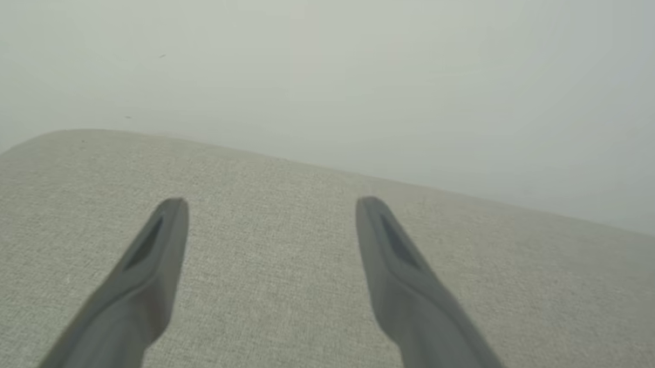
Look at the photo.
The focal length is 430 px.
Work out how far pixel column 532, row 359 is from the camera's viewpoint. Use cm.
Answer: 27.6 cm
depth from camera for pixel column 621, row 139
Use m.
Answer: 0.621 m
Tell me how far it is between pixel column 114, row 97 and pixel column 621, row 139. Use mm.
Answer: 771 mm
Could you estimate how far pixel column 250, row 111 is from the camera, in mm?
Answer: 668 mm
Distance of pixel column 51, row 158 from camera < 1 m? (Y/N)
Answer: Y
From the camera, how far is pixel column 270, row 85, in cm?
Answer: 64.5 cm
